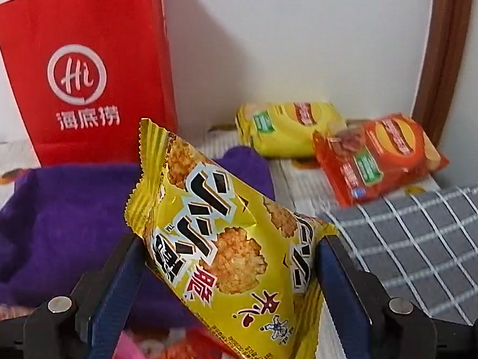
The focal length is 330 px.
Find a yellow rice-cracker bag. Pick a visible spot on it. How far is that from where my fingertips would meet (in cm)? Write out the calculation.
Where the fingertips would meet: at (233, 245), depth ≈ 12.9 cm
Yellow rice-cracker bag: at (230, 246), depth ≈ 9.3 cm
Ahead = object depth − fingertip depth = 9.3 − 12.9 = -3.6 cm
Right of the fingertips ≈ -0.1 cm
Down from the fingertips ≈ -1.0 cm
Distance = √(ahead² + right² + down²) = √((-3.6)² + (-0.1)² + (-1.0)²) = 3.7 cm
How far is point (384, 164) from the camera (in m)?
0.398
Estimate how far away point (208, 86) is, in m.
0.545
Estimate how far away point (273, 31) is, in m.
0.499
